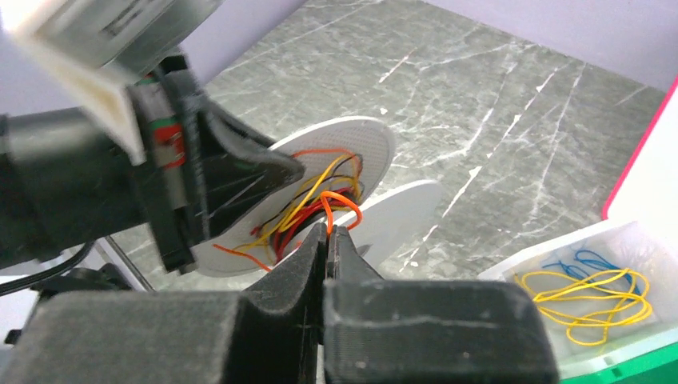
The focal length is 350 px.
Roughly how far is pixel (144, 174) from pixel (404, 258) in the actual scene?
37.8 cm.
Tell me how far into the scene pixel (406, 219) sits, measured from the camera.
28.2 cm.
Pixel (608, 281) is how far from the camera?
39.9 cm.
